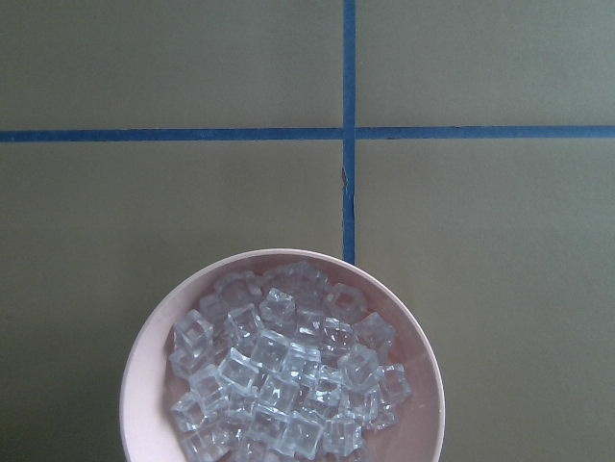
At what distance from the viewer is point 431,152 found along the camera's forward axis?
37.5 cm

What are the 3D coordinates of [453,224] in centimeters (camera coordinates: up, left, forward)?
(0.4, -12.1, 37.3)

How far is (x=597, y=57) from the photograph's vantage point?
14.72 inches

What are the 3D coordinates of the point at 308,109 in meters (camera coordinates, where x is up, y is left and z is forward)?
(0.102, 0.000, 0.378)

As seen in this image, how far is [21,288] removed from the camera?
38.0cm

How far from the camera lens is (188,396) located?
0.325 m

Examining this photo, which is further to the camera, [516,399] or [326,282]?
[516,399]

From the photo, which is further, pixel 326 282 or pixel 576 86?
pixel 576 86

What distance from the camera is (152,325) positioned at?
28.5 cm

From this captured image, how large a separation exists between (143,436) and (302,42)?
1.069 feet

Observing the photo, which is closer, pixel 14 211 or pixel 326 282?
pixel 326 282

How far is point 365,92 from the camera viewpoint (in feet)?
1.239

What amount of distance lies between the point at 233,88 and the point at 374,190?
149 millimetres

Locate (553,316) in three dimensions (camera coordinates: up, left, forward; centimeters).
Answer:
(-7.2, -20.3, 36.9)

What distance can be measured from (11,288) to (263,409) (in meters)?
0.246

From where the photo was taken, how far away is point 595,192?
0.371m

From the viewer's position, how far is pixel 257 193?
0.378 meters

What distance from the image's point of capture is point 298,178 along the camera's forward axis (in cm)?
37.7

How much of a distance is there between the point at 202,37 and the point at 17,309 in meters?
0.282

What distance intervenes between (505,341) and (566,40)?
258 mm

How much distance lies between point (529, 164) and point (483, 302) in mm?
122
